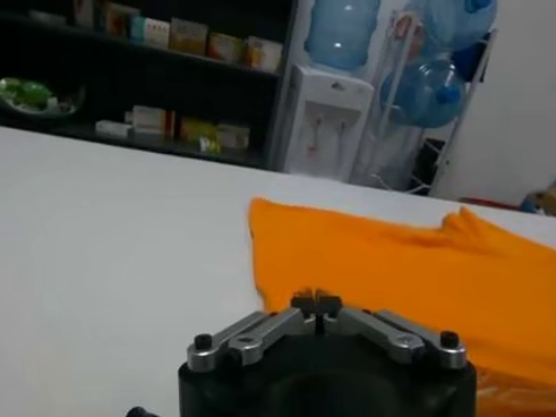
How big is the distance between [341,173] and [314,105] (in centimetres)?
32.8

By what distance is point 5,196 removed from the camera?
437mm

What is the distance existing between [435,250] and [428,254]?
0.02m

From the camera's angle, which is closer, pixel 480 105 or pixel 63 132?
pixel 63 132

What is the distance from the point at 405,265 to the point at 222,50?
139.7 cm

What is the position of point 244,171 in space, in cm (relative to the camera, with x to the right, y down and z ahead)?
(-5.7, -6.2, 63.8)

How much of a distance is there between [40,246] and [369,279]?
1.131 feet

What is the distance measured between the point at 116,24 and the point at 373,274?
1575mm

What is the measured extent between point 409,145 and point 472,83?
516 mm

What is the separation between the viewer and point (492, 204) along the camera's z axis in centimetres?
213.6

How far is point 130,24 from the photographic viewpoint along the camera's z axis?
5.047 feet

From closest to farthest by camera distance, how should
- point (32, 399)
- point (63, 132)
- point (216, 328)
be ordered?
point (32, 399) → point (216, 328) → point (63, 132)

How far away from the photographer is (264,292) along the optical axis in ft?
1.20

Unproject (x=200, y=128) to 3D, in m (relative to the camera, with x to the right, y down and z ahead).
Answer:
(-0.349, -0.362, 1.718)

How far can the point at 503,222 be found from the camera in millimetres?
663

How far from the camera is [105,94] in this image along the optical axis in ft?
5.58

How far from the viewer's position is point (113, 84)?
5.527 feet

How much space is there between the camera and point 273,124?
1654 millimetres

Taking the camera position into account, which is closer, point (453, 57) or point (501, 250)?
point (501, 250)

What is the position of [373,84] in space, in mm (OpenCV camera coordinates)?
(457, -592, 1762)

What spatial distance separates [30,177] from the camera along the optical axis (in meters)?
0.49

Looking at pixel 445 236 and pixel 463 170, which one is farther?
pixel 463 170

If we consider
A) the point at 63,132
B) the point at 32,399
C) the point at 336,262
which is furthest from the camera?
the point at 63,132
